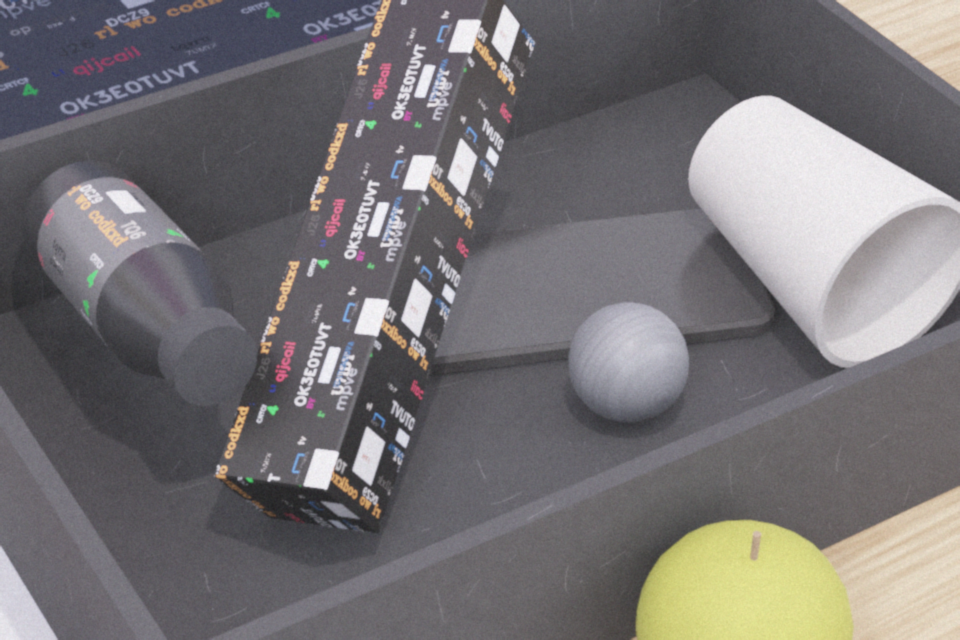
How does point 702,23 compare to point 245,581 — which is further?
point 702,23

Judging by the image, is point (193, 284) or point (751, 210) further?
point (751, 210)

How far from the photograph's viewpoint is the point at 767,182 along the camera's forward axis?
0.80m

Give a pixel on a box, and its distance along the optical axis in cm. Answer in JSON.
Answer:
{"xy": [377, 264], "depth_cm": 72.2}

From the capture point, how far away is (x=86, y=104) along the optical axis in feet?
8.16

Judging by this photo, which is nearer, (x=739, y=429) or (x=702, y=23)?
(x=739, y=429)

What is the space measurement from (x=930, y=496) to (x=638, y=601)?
0.412 ft

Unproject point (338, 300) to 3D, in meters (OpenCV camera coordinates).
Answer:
(-0.047, -0.006, 0.722)

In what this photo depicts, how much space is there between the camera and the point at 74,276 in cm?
74.6

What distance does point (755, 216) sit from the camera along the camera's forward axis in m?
0.80

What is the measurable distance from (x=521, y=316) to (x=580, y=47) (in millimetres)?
147

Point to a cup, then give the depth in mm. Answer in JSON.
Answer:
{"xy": [816, 221], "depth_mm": 773}

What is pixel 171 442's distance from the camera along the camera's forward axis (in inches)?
30.26

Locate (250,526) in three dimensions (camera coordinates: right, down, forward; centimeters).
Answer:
(-7.8, 7.0, 73.8)

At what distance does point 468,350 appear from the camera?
0.80 metres

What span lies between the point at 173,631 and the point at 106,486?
7.3 centimetres

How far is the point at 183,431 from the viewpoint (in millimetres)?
773

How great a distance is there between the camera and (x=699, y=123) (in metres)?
0.93

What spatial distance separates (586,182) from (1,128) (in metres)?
1.67
